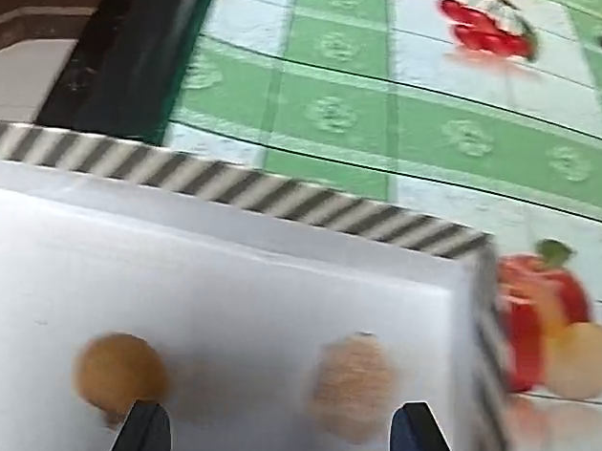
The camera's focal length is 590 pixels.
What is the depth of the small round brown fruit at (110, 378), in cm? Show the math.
Physical span ~ 2.7 cm
Endpoints: (80, 396), (157, 353)
Span in the image = sqrt((157 - 80)**2 + (396 - 353)**2) = 88 px
Depth = focal length * physical span / span in the image = 590 * 2.7 / 88 = 18.1 cm
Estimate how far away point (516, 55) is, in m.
0.316
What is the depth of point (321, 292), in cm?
21.5
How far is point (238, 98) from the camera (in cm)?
26.3
